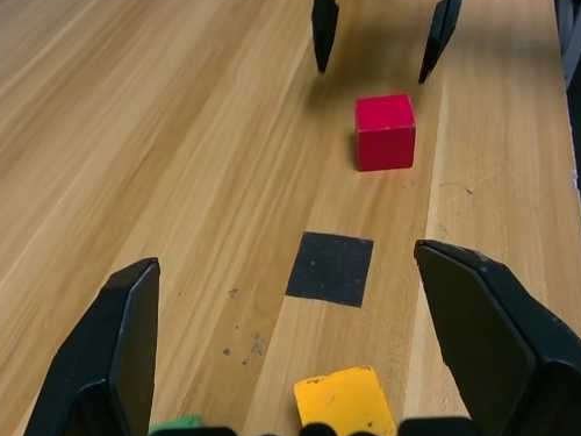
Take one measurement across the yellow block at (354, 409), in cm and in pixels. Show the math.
Real size ≈ 4.1 cm
Edge pixels: (299, 422), (387, 402)
Apparent size = √((387 − 299)² + (422 − 402)²) = 90 px
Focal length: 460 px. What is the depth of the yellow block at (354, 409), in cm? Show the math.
Distance = focal length × real size ÷ apparent size = 460 × 4.1 ÷ 90 = 21.0 cm
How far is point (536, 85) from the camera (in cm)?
37.3
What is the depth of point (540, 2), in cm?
44.6
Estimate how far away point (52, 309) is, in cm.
33.5
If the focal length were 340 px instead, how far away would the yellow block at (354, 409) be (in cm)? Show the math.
Distance = focal length × real size ÷ apparent size = 340 × 4.1 ÷ 90 = 15.5 cm
